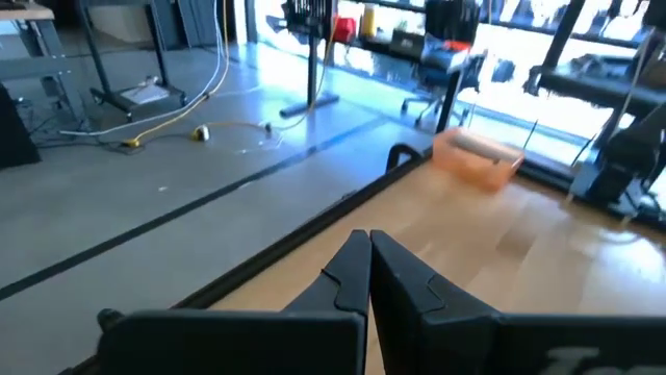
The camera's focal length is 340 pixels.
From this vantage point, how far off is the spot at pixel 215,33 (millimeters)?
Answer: About 4576 mm
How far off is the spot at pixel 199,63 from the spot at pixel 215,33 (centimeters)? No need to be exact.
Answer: About 57 cm
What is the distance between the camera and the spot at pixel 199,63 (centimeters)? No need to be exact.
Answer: About 433 cm
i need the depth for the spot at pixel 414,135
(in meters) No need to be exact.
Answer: About 3.07 m
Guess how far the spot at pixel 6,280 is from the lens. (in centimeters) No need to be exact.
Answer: About 147 cm
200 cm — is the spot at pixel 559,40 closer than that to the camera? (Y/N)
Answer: Y
